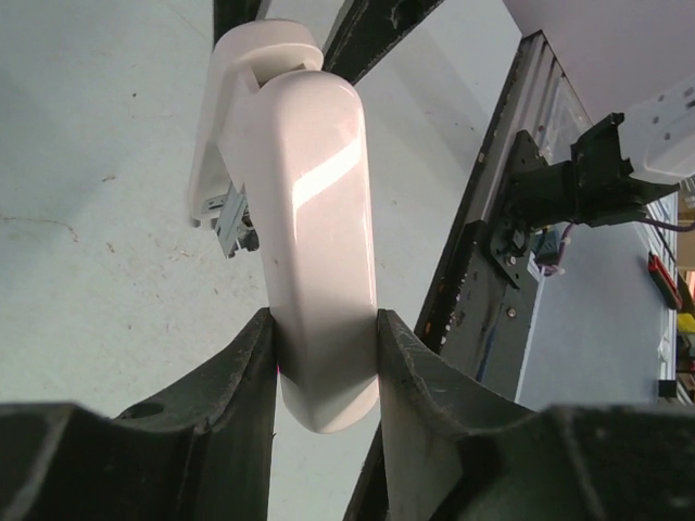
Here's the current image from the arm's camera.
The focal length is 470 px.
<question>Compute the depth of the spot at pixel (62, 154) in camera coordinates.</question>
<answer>Roughly 0.229 m</answer>
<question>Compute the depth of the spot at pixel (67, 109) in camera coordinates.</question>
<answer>Roughly 0.234 m</answer>
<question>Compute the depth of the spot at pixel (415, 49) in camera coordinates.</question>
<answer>Roughly 0.458 m</answer>
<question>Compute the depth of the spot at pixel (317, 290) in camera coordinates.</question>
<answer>Roughly 0.121 m</answer>
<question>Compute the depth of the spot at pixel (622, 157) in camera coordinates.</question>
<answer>Roughly 0.410 m</answer>
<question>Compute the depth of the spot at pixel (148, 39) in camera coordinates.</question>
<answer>Roughly 0.271 m</answer>
